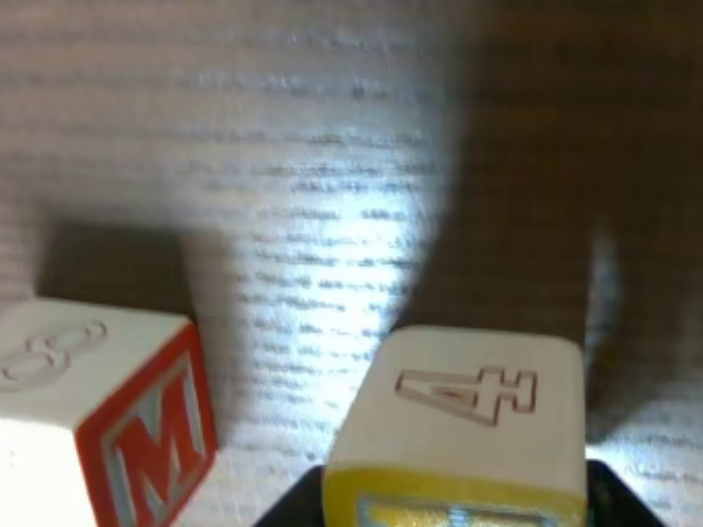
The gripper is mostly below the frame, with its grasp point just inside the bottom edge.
Q1. The lettered block at (46, 424) — how much sideways and how much up or down to line up? Reply in plain English.
A1. Needs 0.05 meters to the left and 0.02 meters up to point at the lettered block at (46, 424).

Q2. Tell me the distance between the camera and the lettered block at (46, 424). Reply in plain English.
A2. The camera is 0.08 meters from the lettered block at (46, 424).

